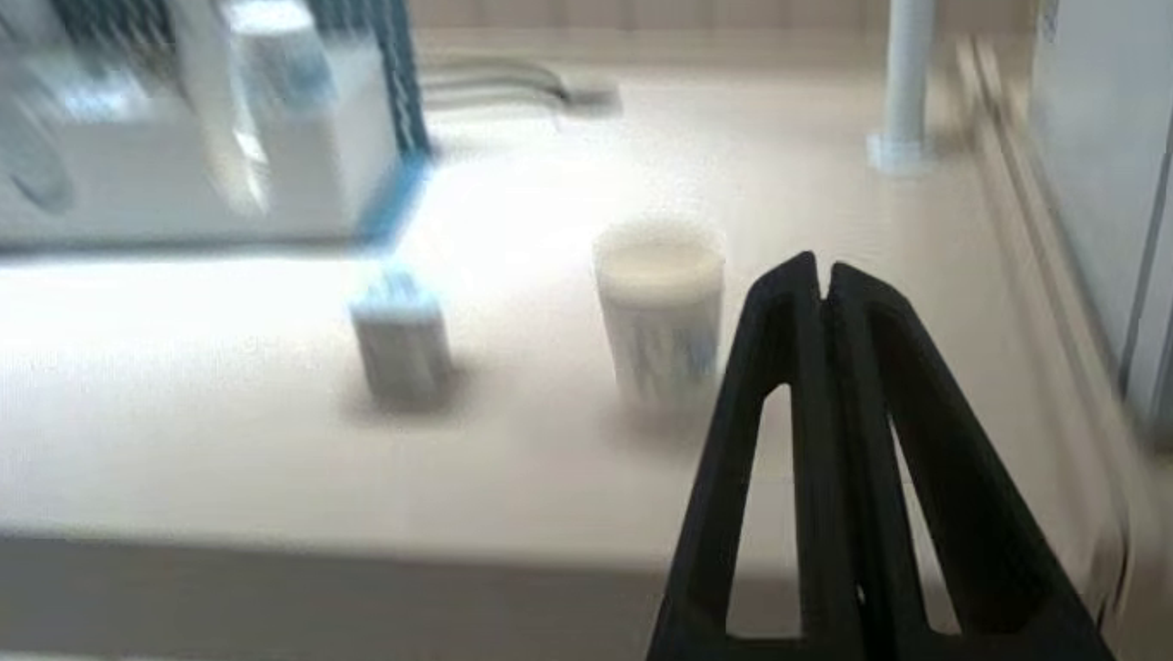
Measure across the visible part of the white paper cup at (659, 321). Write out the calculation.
Physical size ≈ 10.1 cm
Edge pixels: (659, 219), (659, 410)
Size in pixels = 410 − 219 = 191 px
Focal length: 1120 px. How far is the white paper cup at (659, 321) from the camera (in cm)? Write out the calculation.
Distance = focal length × physical size ÷ size in pixels = 1120 × 10.1 ÷ 191 = 59.2 cm
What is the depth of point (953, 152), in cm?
91.2
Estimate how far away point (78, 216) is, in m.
0.772
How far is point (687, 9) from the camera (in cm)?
108.5
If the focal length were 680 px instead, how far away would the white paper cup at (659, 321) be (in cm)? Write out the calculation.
Distance = focal length × physical size ÷ size in pixels = 680 × 10.1 ÷ 191 = 36.0 cm
